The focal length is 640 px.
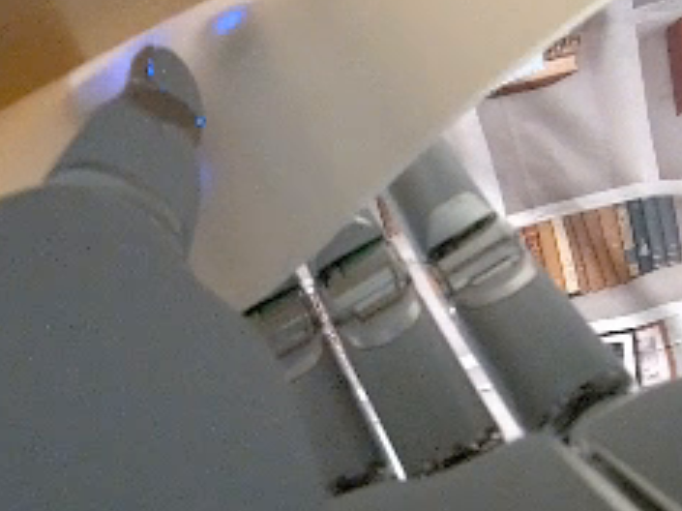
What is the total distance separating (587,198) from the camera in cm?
91.4

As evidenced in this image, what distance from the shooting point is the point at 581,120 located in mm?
904

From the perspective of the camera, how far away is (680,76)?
864 mm

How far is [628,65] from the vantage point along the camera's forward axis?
873 mm

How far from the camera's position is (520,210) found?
0.896 m

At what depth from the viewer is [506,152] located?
2.946 feet
